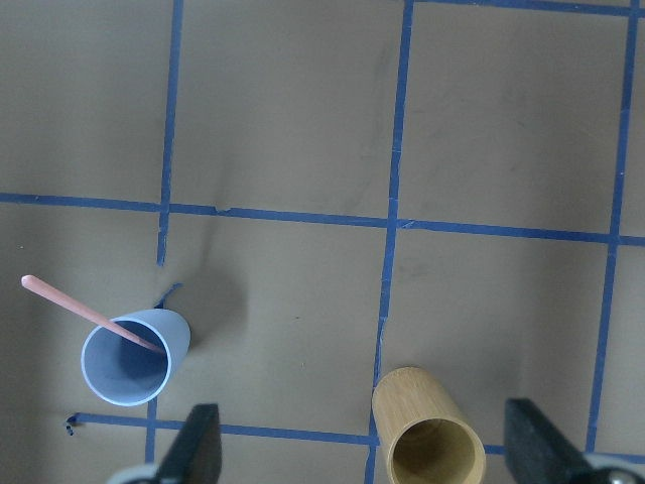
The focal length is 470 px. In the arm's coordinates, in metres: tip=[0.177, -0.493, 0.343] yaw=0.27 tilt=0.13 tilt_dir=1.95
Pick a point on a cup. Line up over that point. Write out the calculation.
Cup: at (430, 446)
Where the gripper would land: (341, 300)
Error right in the image ~ 0.084 m
Error up in the image ~ -0.142 m
Image right, in the arm's axes = (cos(yaw), sin(yaw)) = (cos(0.27), sin(0.27)) = (0.964, 0.267)
Image up, in the arm's axes = (-sin(yaw), cos(yaw)) = (-0.267, 0.964)
Move = error right * image right + error up * image up = 0.084 * (0.964, 0.267) + (-0.142) * (-0.267, 0.964) = (0.119, -0.114) m
Goal = tip + move = (0.177, -0.493) + (0.119, -0.114) = (0.296, -0.607) m
Length of the move = sqrt(0.119**2 + (-0.114)**2) = 0.165 m
Lined up to begin with (within 0.02 m)? 0.165 >= 0.02, so no
